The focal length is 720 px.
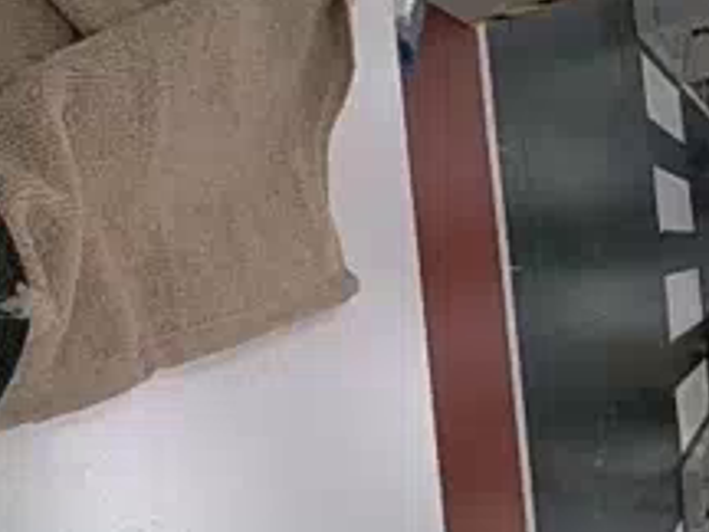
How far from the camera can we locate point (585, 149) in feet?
14.757

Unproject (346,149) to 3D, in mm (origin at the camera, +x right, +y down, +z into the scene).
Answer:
(-7, -76, 475)

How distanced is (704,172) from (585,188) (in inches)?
211.81

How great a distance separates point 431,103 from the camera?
261.3cm

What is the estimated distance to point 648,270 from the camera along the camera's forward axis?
5807 millimetres

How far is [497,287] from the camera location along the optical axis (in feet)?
9.834

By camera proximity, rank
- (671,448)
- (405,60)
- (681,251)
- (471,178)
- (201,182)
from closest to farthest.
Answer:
(201,182)
(405,60)
(471,178)
(671,448)
(681,251)

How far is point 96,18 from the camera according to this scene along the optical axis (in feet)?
0.971

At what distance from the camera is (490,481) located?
2731 millimetres

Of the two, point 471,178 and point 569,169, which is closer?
point 471,178

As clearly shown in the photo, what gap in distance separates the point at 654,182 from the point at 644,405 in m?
2.114

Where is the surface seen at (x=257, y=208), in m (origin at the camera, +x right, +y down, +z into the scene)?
(-0.050, -0.029, 0.363)

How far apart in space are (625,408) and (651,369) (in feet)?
3.046

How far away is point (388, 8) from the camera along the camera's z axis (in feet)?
1.800

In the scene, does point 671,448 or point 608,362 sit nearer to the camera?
point 608,362

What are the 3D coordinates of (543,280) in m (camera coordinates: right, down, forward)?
(0.884, 0.075, 3.531)

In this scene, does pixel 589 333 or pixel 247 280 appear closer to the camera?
pixel 247 280

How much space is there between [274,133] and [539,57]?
3759 mm

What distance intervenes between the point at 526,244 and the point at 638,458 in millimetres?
2357

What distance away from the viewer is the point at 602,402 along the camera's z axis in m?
4.245

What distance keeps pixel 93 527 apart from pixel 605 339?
4.516m

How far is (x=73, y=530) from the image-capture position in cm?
26.6

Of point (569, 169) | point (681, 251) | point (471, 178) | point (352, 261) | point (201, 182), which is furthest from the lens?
point (681, 251)
